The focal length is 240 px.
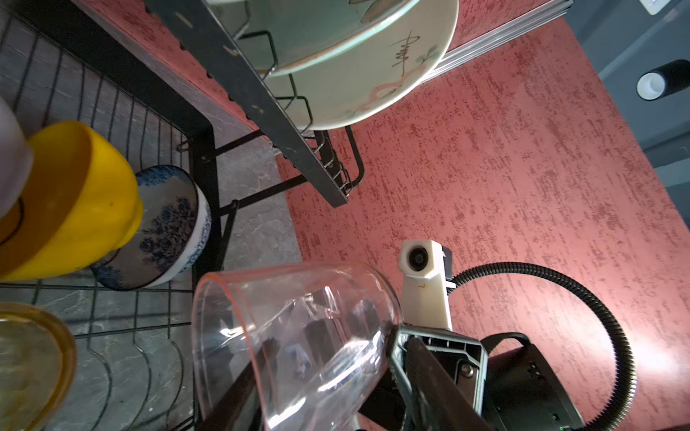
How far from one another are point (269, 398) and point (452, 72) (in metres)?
0.892

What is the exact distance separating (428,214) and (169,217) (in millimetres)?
633

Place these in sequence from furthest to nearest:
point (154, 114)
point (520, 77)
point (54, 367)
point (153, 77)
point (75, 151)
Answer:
point (520, 77) > point (154, 114) > point (153, 77) > point (75, 151) > point (54, 367)

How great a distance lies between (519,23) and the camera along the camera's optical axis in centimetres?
69.0

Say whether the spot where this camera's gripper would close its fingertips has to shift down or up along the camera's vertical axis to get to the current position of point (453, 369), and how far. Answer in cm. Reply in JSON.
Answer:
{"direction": "down", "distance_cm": 3.8}

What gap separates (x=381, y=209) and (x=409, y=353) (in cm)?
67.4

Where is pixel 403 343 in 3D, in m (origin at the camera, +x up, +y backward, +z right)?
(-0.060, -0.120, 0.030)

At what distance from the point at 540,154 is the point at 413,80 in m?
0.702

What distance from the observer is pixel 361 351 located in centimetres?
10.5

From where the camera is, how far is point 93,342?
219 millimetres

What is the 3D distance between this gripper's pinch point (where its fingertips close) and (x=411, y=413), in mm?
38

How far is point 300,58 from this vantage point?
0.125 m

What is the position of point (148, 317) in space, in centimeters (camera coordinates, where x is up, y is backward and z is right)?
(-10.8, -27.1, -21.6)

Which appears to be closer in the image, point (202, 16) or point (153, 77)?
point (202, 16)

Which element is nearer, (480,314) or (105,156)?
(105,156)

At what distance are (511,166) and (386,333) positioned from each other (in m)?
0.742

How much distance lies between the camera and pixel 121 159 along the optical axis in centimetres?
18.5

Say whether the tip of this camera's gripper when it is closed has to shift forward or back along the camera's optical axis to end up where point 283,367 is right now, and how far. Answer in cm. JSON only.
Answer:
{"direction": "back", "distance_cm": 1.7}

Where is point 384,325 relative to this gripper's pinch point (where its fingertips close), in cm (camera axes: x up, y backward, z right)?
(-0.2, -2.9, 2.2)

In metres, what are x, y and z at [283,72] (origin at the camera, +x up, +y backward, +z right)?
(0.069, -0.126, -0.031)

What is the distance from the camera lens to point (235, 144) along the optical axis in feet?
1.169

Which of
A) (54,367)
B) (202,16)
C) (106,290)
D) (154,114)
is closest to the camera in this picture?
(202,16)

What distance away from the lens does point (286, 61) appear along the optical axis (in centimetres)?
12.6

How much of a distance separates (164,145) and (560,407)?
1.673 feet

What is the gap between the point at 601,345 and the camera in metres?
0.589

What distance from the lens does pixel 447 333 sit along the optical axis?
0.150 m
